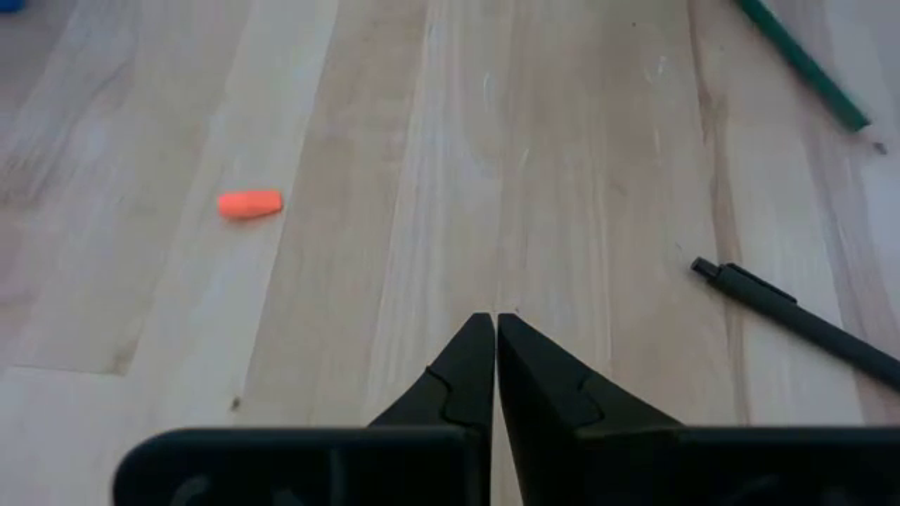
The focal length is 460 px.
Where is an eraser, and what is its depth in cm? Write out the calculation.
Pixel: (252, 204)
Edges: (217, 206), (283, 204)
Size in the image = sqrt((283 - 217)^2 + (206 - 204)^2) = 66 px
Physical size ≈ 2.7 cm
Distance = focal length * physical size / size in the image = 460 * 2.7 / 66 = 18.8 cm
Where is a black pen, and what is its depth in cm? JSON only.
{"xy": [802, 322], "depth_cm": 17.5}
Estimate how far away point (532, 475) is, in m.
0.076
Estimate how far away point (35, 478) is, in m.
0.161
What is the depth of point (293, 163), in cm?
20.8
